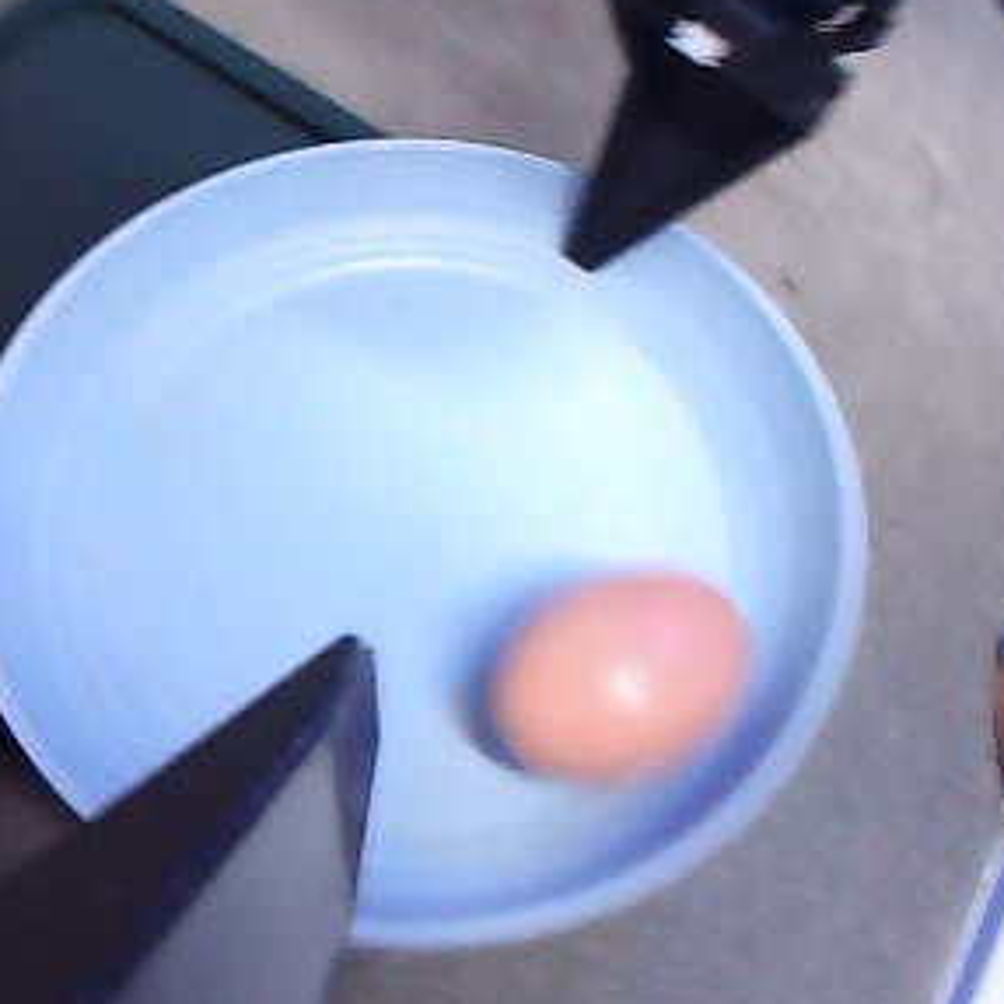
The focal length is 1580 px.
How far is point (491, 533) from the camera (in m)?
0.389
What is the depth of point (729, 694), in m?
0.356
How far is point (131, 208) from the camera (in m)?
0.474
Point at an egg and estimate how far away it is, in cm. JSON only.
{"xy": [620, 676], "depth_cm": 34.3}
